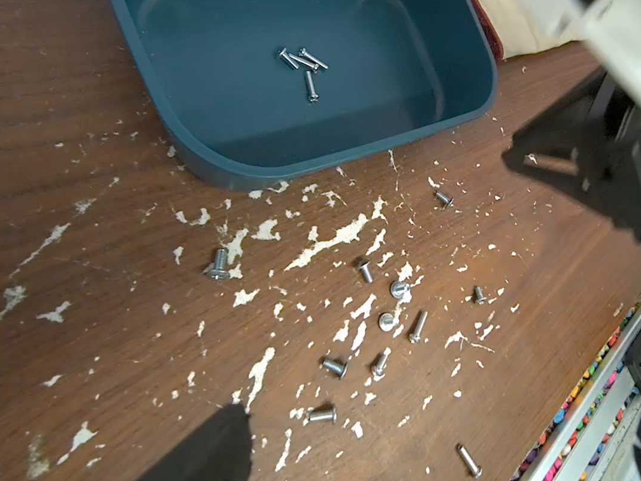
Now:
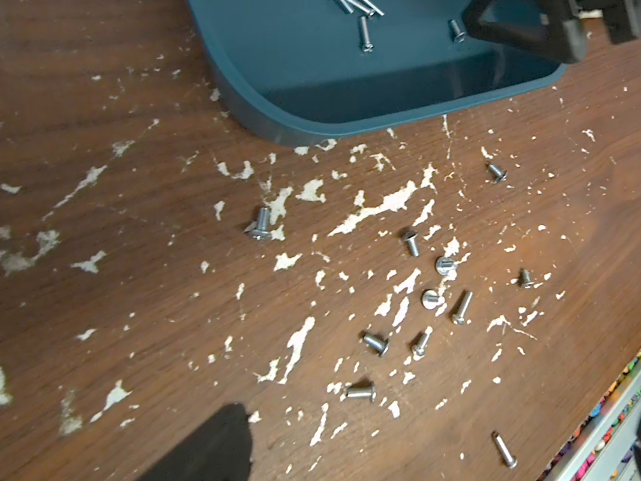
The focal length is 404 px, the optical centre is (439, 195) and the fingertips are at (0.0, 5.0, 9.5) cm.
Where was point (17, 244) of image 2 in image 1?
out of view
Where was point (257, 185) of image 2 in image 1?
[214, 229]
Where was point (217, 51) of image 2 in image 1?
[167, 113]
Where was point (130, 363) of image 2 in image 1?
[96, 404]
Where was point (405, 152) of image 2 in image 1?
[355, 188]
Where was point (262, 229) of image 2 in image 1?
[220, 269]
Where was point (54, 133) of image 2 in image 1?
[19, 197]
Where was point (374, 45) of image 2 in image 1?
[319, 95]
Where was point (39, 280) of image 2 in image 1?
[7, 333]
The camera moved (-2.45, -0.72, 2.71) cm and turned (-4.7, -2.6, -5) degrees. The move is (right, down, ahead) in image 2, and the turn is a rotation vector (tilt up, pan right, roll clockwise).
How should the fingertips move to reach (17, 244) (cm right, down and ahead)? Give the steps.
Match in image 1: out of view, so can't triangulate
Depth by eye ≈ 17.0 cm
Right of the camera ≈ -17.8 cm
Down from the camera ≈ 1.9 cm
Offset = (right, down, depth) − fingertips = (-17.8, 1.9, 17.0) − (0.0, 5.0, 9.5) = (-17.8, -3.1, 7.5) cm
If I closed now, would that point be between the fingertips? no
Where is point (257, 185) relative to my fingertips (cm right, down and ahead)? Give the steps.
Match in image 1: (214, 229)
Lens distortion: small
With the camera's turn undone = (214, 229) rotated by (4.7, 2.6, 5) degrees = (237, 177)
Parallax in x = 237 − 257 = -20 px
Pixels from centre = 237 − 439 = -202 px
Depth = (focal length × move right − pixels from centre × move ahead) ÷ parallax = (404 × (-2.45) − (-202) × 2.71) ÷ (-20) = (-989.8 − (-547.42)) ÷ (-20) = -442.38 ÷ (-20) = 22.1 cm
Right of the camera = (x − centre x) × depth ÷ focal length = (257 − 439) × 22.1 ÷ 404 = -10.0 cm
Down from the camera = (y − centre y) × depth ÷ focal length = (185 − 195) × 22.1 ÷ 404 = -0.5 cm
Offset = (right, down, depth) − fingertips = (-10.0, -0.5, 22.1) − (0.0, 5.0, 9.5) = (-10.0, -5.5, 12.6) cm
If I closed now, would that point be between the fingertips? no
